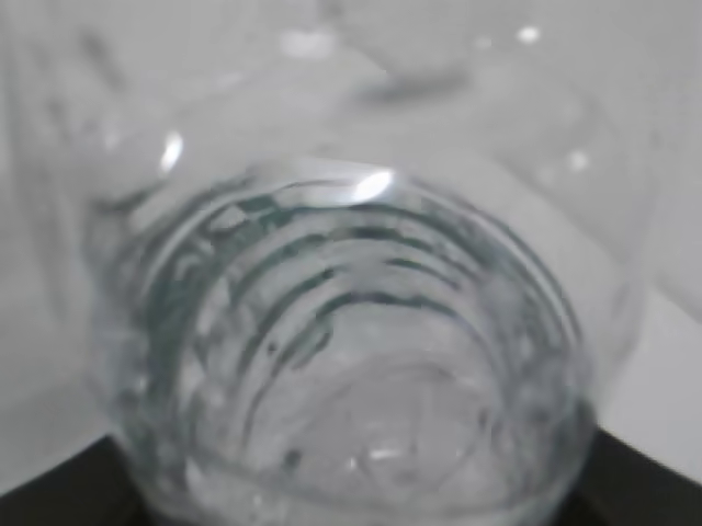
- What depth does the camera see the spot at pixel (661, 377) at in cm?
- approx. 33.5 centimeters
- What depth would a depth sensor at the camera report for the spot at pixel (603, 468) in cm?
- approx. 7.0 centimeters
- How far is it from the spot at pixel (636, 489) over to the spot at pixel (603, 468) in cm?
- approx. 0.6 centimeters
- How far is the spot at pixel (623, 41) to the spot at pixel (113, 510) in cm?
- approx. 40.5 centimeters
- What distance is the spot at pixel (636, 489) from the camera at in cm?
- approx. 6.5 centimeters
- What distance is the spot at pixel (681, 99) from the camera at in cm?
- approx. 36.0 centimeters
